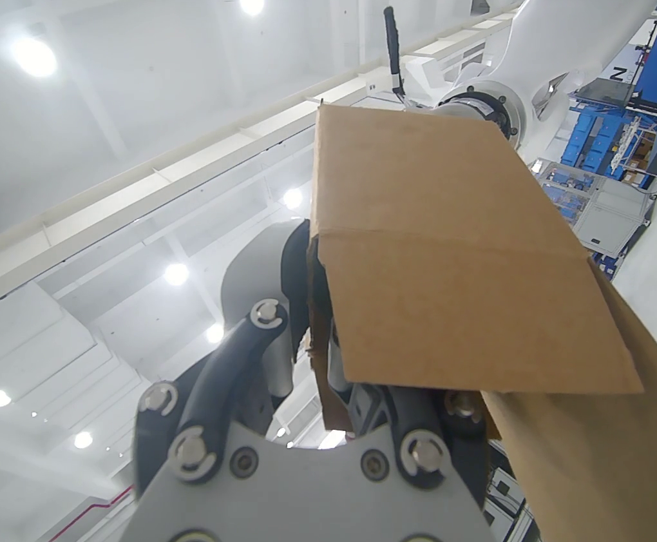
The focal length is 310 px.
Can you tell me whether the point at (112, 3) or the point at (14, 365) is closer to the camera?
Answer: The point at (112, 3).
Using depth, how far is the point at (276, 42) from the point at (557, 176) (m)? Roughly is fine.
Answer: 5.1 m.
What's the extra depth of the point at (276, 42) beyond the point at (553, 0) (m)? Roughly is fine.
Answer: 4.3 m.
Camera-wise, the point at (133, 295) or the point at (509, 522), which is closer?
Answer: The point at (509, 522).
What's the z-distance of the point at (557, 176) from the camera (m)? Roughly is fine.
Answer: 5.0 m.
What's the as-the-crow-flies distance from the point at (133, 295) to the point at (509, 522) (m)? Roughly is fine.
Answer: 5.2 m.
